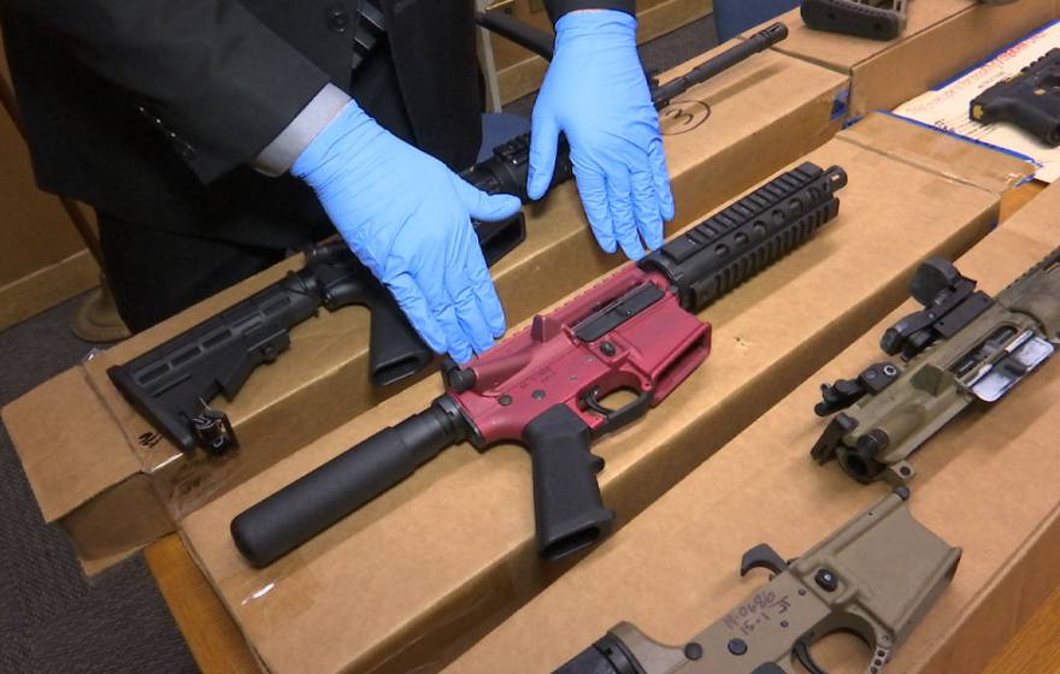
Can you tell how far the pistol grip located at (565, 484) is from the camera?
roughly 77.6 centimeters
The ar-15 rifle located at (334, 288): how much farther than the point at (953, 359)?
roughly 15.4 centimeters
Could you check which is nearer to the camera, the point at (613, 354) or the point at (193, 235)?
the point at (613, 354)
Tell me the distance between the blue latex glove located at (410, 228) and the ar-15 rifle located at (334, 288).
roughly 9.3 centimeters
